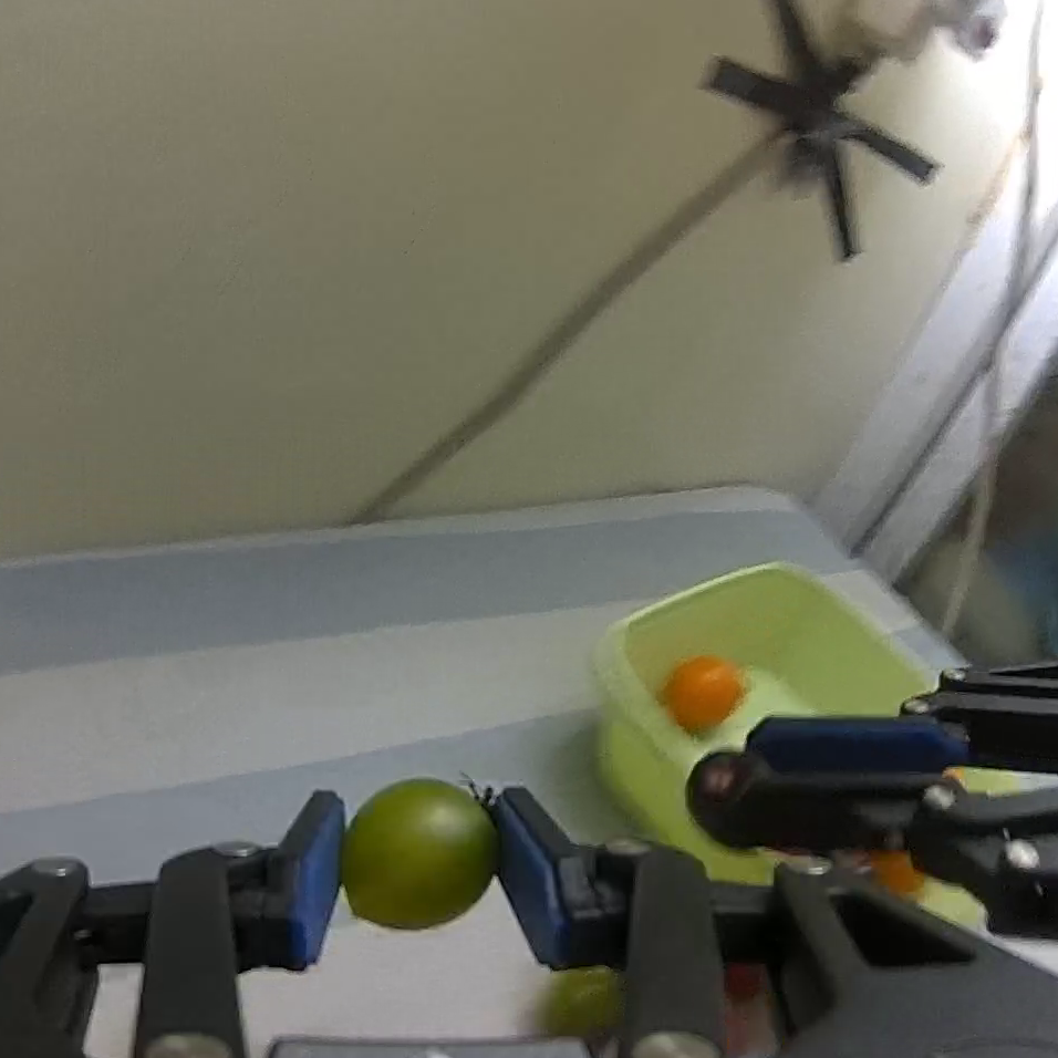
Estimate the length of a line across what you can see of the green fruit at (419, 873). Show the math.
Physical size: about 2.7 cm
Edges: (419, 778), (419, 927)
Size in the image = 927 - 778 = 149 px
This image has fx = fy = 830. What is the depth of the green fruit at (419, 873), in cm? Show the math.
Distance from the camera = focal length * physical size / size in the image = 830 * 2.7 / 149 = 15.0 cm
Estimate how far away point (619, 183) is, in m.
0.331
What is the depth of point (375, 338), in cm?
33.7
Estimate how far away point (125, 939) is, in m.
0.090
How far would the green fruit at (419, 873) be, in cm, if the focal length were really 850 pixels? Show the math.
Distance from the camera = focal length * physical size / size in the image = 850 * 2.7 / 149 = 15.4 cm
